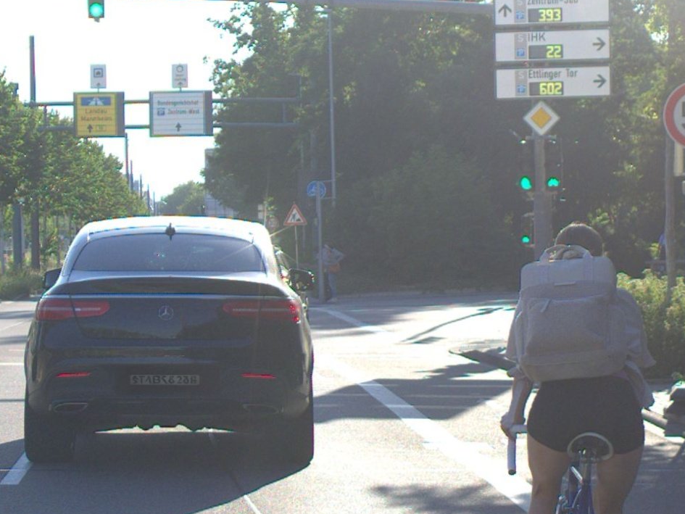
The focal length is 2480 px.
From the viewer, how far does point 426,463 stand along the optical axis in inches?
694

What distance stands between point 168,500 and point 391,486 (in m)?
1.63

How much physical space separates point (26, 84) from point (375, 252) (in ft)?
39.1

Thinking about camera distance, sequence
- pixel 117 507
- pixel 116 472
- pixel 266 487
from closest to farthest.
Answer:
pixel 117 507 → pixel 266 487 → pixel 116 472

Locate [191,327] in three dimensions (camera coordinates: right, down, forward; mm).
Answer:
(-992, 460, 16337)

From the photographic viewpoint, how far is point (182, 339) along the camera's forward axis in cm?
1619

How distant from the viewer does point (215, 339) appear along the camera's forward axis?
53.0 ft

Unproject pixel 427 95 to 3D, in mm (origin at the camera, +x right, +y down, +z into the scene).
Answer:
(2714, -5121, 79595)

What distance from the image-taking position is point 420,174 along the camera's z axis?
76126 mm

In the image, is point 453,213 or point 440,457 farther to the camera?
point 453,213

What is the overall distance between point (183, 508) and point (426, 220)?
199 ft

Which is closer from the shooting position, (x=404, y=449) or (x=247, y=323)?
(x=247, y=323)

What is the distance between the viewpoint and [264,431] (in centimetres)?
1718

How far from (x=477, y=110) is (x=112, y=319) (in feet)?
207

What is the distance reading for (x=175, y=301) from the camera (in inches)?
631

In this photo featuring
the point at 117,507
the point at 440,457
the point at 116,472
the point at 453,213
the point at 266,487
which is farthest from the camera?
the point at 453,213

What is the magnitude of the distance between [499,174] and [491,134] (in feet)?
8.50

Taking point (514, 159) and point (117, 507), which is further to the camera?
point (514, 159)

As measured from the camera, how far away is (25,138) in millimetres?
75332

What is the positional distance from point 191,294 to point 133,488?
137 cm

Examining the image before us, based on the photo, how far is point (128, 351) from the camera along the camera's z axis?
53.4ft

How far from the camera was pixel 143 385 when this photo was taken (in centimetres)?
1607

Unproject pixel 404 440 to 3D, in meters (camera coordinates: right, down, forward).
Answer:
(0.50, 1.45, 19.87)
